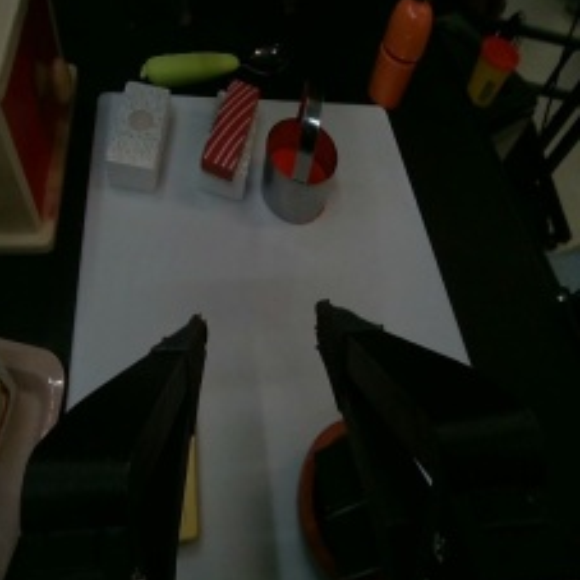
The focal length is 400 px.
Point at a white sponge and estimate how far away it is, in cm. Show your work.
Pixel: (136, 139)
Opposite edges: (107, 131), (165, 141)
Size in pixels = sqrt((165 - 107)^2 + (141 - 131)^2) = 59 px
Physical size: about 4.4 cm
Depth = focal length * physical size / size in pixels = 400 * 4.4 / 59 = 29.8 cm
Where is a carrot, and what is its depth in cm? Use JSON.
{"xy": [404, 42], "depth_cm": 37.1}
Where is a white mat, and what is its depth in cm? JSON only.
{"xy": [259, 292], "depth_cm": 29.6}
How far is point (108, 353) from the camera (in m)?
0.259
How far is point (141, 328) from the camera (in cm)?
27.0
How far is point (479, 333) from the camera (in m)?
0.311
